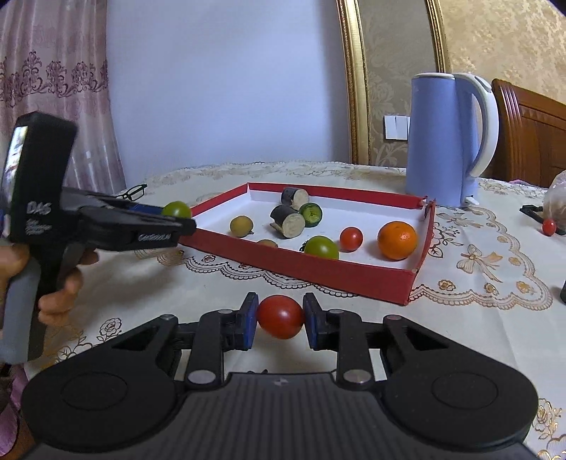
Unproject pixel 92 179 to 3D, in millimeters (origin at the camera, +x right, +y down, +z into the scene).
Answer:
(-1007, -308, 1152)

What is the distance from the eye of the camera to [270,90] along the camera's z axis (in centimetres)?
98.2

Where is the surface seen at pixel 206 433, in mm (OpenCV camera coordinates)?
(-14, 37, 38)

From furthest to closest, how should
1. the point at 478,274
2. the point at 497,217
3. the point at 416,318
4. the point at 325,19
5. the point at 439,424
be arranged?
the point at 325,19 → the point at 497,217 → the point at 478,274 → the point at 416,318 → the point at 439,424

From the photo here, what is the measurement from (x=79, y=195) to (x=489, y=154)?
0.512 m

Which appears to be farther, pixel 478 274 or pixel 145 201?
pixel 145 201

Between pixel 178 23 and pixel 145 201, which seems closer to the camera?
pixel 145 201

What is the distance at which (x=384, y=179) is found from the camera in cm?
55.5

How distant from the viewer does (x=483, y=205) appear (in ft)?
1.244

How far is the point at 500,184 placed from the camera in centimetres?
48.3

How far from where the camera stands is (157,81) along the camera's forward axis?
1.044 meters

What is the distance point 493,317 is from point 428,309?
0.065 metres

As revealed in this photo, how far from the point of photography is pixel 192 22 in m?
0.885

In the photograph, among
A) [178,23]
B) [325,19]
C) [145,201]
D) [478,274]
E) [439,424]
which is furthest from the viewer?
[178,23]

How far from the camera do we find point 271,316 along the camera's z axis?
123mm

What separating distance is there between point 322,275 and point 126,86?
57.62 inches

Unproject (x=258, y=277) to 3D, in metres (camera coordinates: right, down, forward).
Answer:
(-0.021, 0.042, 0.269)

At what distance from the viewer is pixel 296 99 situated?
0.978 meters

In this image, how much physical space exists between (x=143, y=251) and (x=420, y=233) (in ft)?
1.242

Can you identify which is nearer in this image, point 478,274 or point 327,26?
point 478,274

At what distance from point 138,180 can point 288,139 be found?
0.860m

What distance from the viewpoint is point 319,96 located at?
0.954 metres

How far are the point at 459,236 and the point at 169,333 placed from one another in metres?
0.347
